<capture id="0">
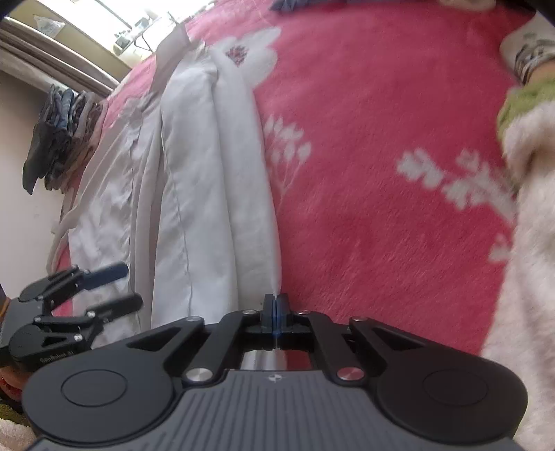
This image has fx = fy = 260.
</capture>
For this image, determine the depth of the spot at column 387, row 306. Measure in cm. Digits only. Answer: 14.9
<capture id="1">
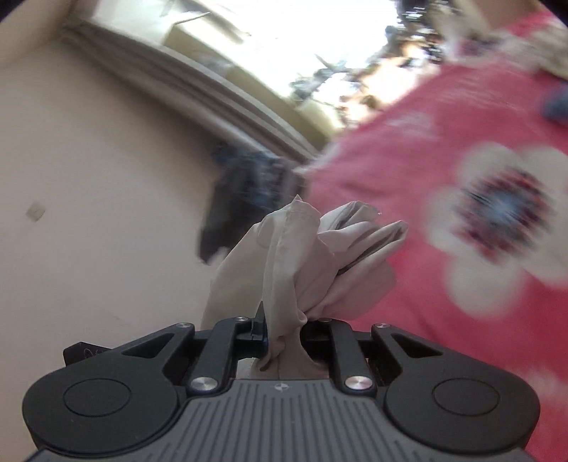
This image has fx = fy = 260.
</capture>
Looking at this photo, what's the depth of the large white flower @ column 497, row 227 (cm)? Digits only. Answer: 23.0
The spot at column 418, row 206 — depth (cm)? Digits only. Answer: 36.1
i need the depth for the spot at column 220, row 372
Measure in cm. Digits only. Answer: 5.9
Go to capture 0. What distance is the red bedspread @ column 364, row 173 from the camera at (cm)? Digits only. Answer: 18.2
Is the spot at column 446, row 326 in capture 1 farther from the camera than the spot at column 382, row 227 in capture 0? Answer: yes
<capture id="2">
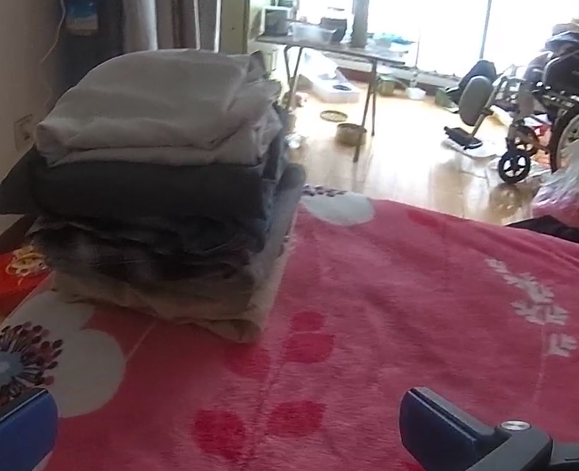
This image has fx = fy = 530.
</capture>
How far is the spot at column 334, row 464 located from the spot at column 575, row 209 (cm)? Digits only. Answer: 164.0
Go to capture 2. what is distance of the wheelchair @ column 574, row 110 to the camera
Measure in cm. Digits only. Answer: 189.0
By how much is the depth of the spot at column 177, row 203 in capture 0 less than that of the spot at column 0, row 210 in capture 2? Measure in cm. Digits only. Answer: 21.3
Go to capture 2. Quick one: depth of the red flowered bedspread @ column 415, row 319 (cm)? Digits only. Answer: 55.9
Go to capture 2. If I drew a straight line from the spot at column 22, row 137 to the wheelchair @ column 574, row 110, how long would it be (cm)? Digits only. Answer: 197.8
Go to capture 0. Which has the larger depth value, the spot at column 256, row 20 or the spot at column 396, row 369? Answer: spot at column 256, row 20
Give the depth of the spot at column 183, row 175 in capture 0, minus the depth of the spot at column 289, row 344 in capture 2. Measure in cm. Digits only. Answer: -27.0
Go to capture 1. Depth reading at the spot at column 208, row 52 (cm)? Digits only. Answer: 151.5
